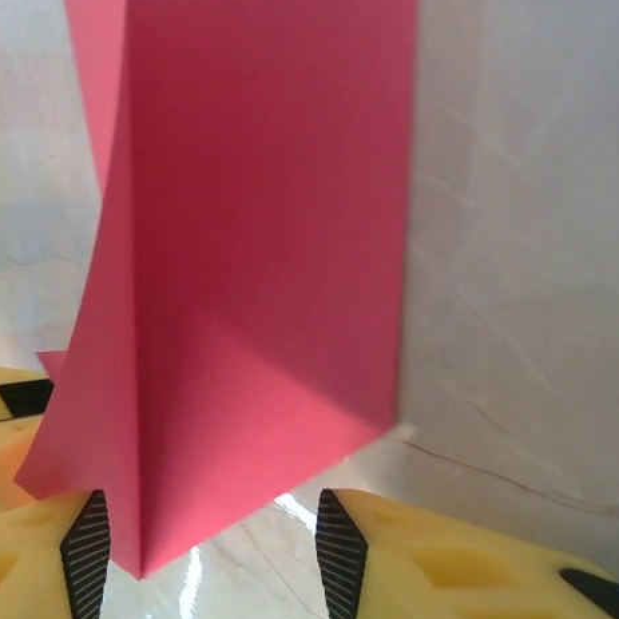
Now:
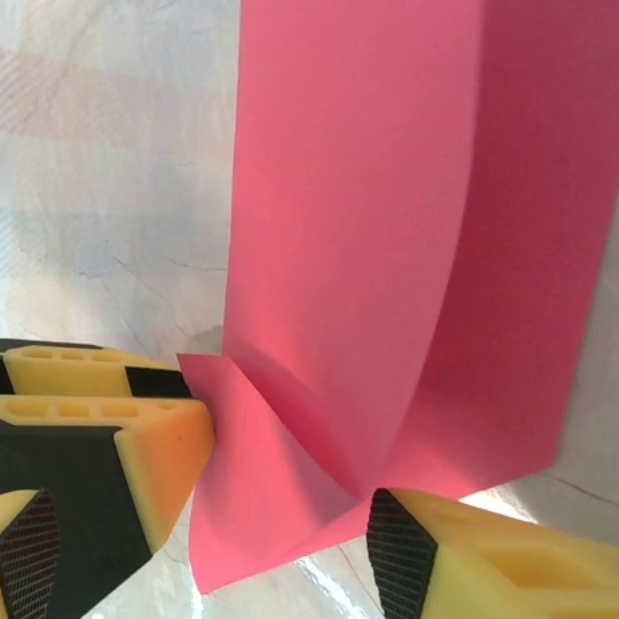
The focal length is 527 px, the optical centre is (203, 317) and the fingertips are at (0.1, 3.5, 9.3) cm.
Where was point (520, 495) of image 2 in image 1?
[373, 461]
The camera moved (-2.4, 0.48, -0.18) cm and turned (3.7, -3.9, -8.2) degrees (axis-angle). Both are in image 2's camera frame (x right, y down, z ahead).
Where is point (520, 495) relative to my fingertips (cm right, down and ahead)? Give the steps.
Same point in image 1: (373, 461)
Lens distortion: small
Without the rotation = (373, 461) rotated by (-3.7, 3.9, 8.2) degrees = (392, 529)
Parallax in x = 392 - 520 = -128 px
Pixels from centre = 392 - 203 = 189 px
Depth = (focal length · move right - pixels from centre · move ahead) / parallax = (527 · (-2.4) - 189 · (-0.18)) / (-128) = (-1264.8 - (-34.02)) / (-128) = -1230.78 / (-128) = 9.6 cm
Right of the camera = (x - centre x) · depth / focal length = (520 - 203) · 9.6 / 527 = 5.8 cm
Down from the camera = (y - centre y) · depth / focal length = (495 - 317) · 9.6 / 527 = 3.2 cm
Offset = (right, down, depth) - fingertips = (5.8, 3.2, 9.6) - (0.1, 3.5, 9.3) = (5.7, -0.3, 0.3) cm
Would closing now pinch that exact spot? no
